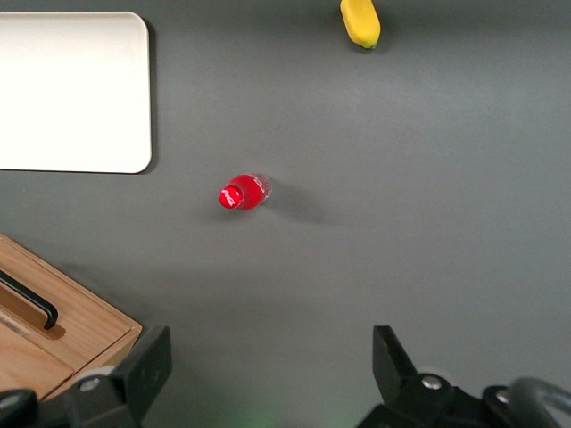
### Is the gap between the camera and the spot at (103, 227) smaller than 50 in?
yes

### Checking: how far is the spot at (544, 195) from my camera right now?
The camera is separated from the spot at (544, 195) by 22.5 in.

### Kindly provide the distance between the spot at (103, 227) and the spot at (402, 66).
Going straight from the spot at (103, 227) to the spot at (402, 66) covers 23.9 in.

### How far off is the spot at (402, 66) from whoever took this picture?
The distance between the camera and the spot at (402, 66) comes out to 22.1 in.

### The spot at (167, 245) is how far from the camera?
The distance from the camera to the spot at (167, 245) is 25.1 in.

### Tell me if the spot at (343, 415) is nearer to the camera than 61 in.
yes

